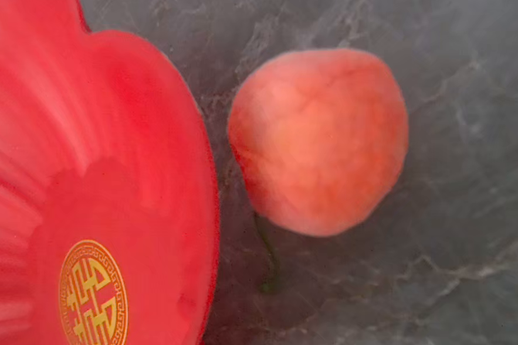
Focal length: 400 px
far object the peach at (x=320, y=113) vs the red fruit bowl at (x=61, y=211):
the red fruit bowl
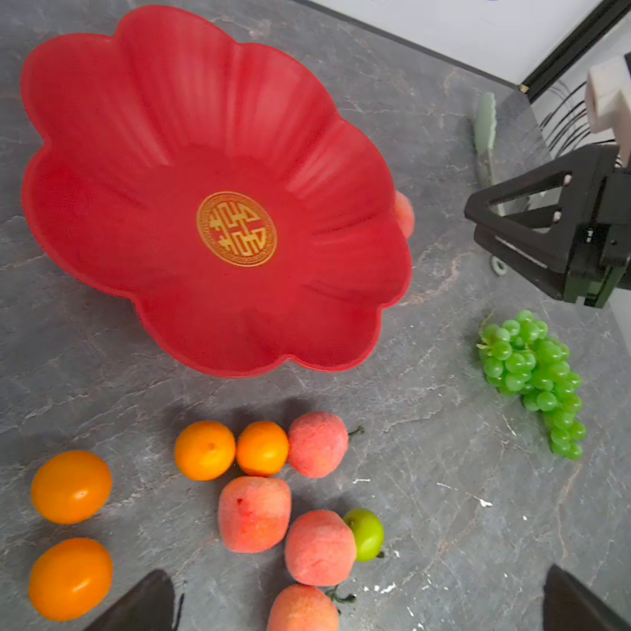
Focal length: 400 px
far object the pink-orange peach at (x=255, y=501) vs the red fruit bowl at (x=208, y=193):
the red fruit bowl
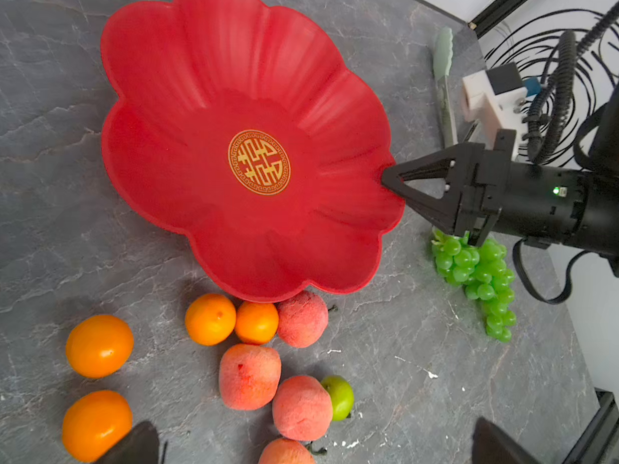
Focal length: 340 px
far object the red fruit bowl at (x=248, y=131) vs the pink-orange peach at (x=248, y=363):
the red fruit bowl
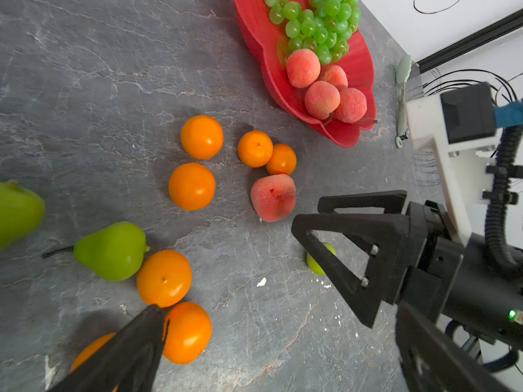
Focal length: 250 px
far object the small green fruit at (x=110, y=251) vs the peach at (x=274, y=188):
the peach
